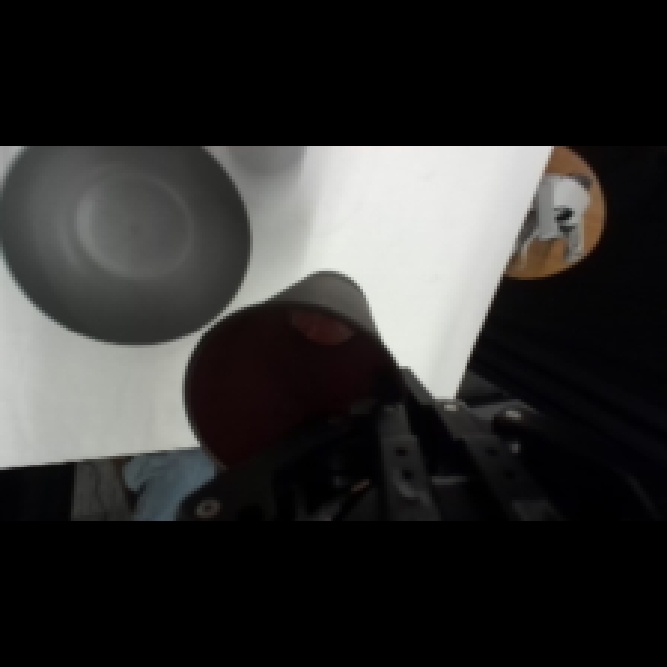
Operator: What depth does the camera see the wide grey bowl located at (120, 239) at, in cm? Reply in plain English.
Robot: The distance from the camera to the wide grey bowl located at (120, 239) is 31.9cm.
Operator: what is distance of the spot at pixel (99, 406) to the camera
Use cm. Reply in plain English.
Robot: The spot at pixel (99, 406) sits 37.0cm from the camera.
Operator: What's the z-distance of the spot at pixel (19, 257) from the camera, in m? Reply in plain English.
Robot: The distance between the lens and the spot at pixel (19, 257) is 0.262m.
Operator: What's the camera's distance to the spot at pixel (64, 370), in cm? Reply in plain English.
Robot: The camera is separated from the spot at pixel (64, 370) by 34.1cm.
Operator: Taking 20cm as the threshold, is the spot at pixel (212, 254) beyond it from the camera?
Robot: yes
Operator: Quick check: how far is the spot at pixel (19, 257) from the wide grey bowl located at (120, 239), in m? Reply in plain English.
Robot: The direct distance between the spot at pixel (19, 257) and the wide grey bowl located at (120, 239) works out to 0.076m.
